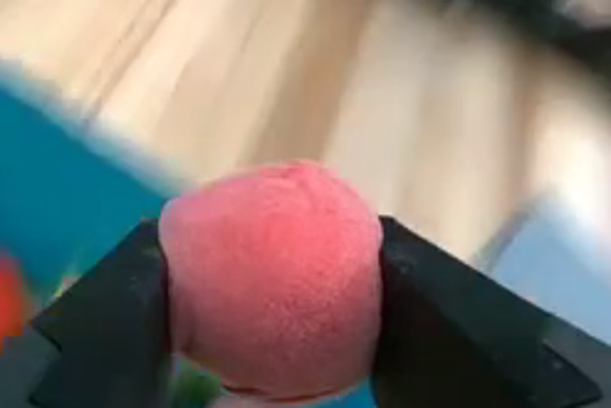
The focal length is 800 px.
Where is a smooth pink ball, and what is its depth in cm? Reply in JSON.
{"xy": [270, 236], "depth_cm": 9.3}
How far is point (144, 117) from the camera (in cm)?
38.9
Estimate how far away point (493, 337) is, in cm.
7.0
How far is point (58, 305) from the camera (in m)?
0.079
